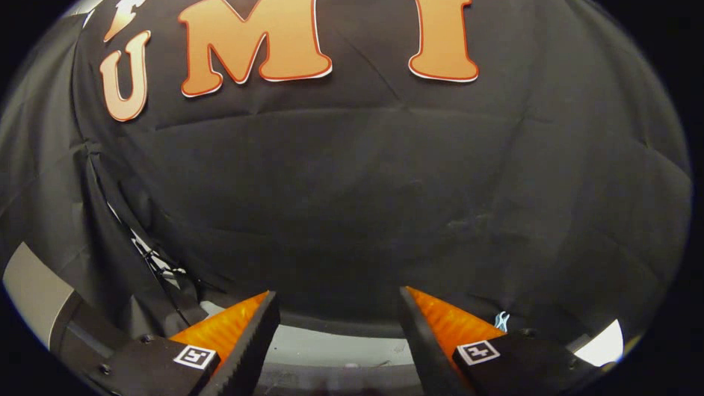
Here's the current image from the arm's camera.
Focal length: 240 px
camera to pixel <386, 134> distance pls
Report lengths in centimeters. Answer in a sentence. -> The z-distance from the camera to pixel <386, 134> is 50.2 centimeters.
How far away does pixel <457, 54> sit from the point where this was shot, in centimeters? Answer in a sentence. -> Looking through the camera, pixel <457, 54> is about 40.1 centimeters away.
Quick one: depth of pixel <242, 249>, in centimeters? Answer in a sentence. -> The camera is separated from pixel <242, 249> by 72.1 centimeters.
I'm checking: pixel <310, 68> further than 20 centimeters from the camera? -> Yep
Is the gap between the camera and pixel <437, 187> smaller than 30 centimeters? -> Nope
